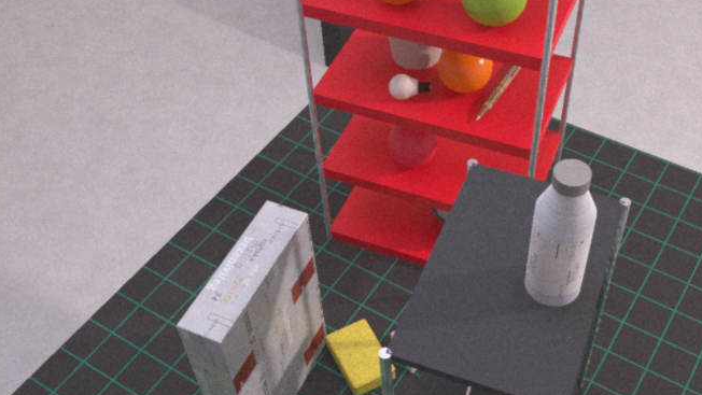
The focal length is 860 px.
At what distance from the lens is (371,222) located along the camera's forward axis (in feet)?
4.248

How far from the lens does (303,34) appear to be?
3.343 ft

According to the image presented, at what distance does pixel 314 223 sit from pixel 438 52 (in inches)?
14.09

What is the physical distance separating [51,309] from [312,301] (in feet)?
4.710

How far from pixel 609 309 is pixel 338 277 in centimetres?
38.6

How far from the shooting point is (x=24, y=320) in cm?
228.9

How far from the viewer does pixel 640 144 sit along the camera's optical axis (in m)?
2.570

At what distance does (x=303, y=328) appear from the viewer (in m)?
1.080

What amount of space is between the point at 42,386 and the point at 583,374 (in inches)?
27.75

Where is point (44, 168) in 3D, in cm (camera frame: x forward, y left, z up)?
(266.4, 92.2, 8.8)

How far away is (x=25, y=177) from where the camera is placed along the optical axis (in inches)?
104.09

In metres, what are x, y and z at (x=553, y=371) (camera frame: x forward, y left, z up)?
(0.721, -0.171, -0.148)

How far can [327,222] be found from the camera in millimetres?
1270

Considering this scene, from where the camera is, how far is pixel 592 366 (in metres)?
1.124

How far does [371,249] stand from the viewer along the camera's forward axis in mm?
1278

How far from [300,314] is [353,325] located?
12.2 cm

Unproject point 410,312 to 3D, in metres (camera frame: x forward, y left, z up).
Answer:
(0.772, -0.054, -0.103)
